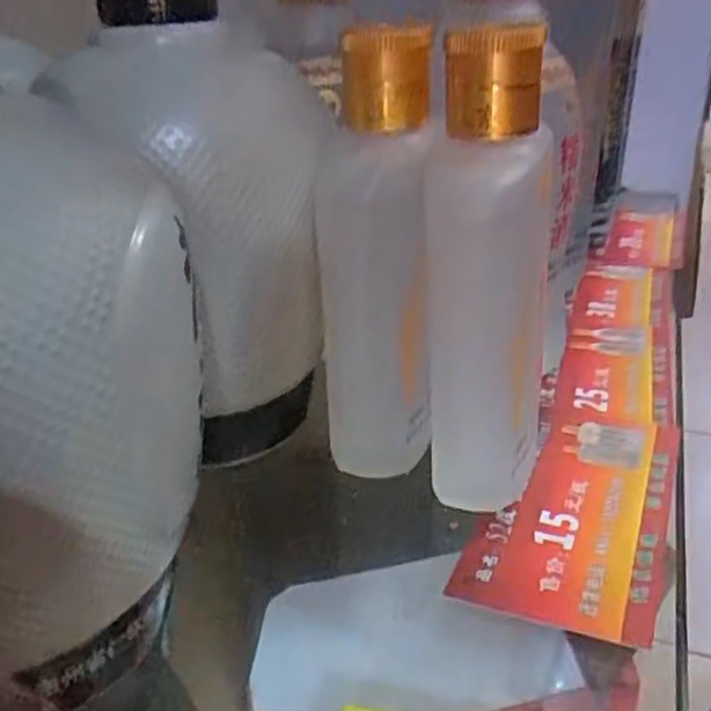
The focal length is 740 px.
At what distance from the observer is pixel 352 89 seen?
0.19 meters

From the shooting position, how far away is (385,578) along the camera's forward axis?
0.879 ft

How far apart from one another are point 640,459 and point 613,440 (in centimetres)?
1.1

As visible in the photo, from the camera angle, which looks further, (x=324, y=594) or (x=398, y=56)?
(x=324, y=594)

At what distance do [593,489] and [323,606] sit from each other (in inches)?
4.04

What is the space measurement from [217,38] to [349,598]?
0.613 ft

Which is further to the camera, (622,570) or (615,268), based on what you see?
(615,268)

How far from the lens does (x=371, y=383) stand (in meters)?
0.22

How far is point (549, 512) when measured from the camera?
0.22m

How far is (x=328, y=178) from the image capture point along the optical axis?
7.53 inches

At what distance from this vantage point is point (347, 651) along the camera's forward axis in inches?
9.98

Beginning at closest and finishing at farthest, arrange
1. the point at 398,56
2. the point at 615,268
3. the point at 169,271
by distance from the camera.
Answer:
the point at 169,271 → the point at 398,56 → the point at 615,268

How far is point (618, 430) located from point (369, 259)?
0.12 m

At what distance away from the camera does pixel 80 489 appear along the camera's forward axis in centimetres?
12.7

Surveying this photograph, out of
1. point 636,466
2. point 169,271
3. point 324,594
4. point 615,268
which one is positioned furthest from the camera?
point 615,268

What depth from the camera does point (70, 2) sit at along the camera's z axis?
19.9cm

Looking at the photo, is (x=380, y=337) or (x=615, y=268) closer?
(x=380, y=337)

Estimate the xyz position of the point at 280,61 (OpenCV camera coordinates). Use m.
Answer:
(-0.022, -0.085, 0.214)

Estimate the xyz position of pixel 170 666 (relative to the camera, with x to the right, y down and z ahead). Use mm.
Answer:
(-50, 84, 200)

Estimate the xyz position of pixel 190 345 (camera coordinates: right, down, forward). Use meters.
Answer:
(-0.033, -0.002, 0.148)

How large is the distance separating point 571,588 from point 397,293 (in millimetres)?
89

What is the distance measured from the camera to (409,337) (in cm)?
20.9

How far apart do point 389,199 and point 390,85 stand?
0.03m
